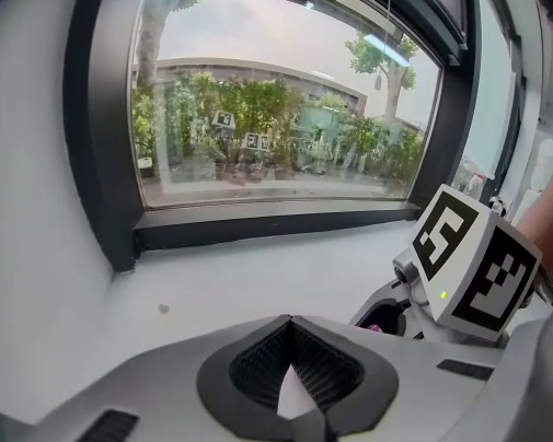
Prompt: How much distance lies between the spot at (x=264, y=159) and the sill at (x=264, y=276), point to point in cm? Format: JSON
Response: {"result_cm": 25.3}

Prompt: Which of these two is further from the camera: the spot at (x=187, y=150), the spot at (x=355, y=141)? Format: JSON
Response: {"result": "spot at (x=355, y=141)"}

